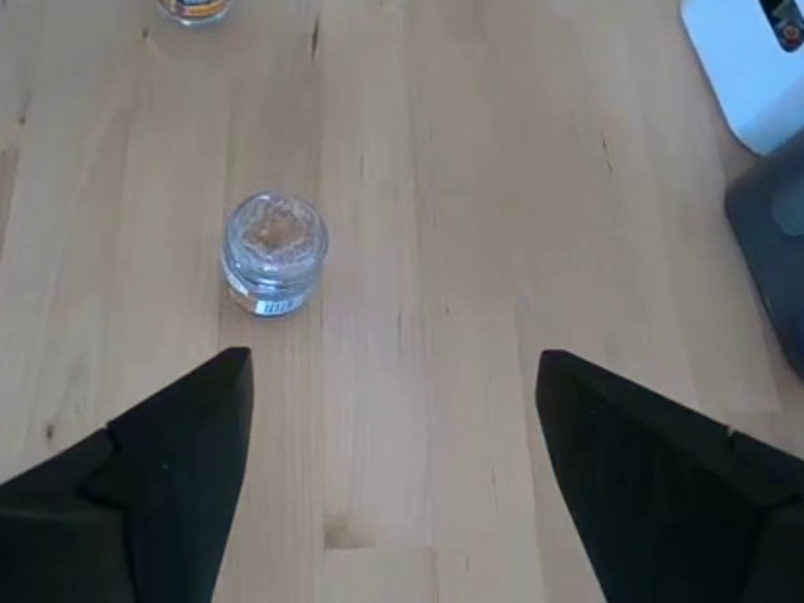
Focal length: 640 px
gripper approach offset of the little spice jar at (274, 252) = 12.8 centimeters
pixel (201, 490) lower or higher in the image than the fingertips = lower
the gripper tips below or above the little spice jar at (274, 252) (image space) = below
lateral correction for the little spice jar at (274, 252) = left
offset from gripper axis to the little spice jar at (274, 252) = left by 3.6 centimeters, down by 2.1 centimeters
